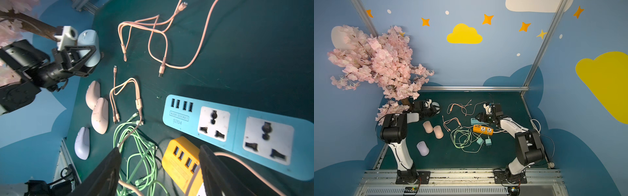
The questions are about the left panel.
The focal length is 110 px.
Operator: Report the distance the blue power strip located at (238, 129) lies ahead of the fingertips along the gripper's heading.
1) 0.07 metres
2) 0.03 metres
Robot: 2)
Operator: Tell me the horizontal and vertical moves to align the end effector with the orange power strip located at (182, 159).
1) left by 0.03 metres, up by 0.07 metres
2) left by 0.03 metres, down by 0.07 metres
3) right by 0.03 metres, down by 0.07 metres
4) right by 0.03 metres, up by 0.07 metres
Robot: 3)
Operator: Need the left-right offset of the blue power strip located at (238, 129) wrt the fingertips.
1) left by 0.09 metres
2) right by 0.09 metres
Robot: 2)
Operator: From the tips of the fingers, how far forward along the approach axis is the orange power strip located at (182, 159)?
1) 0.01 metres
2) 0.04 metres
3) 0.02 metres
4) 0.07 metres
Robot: 2)
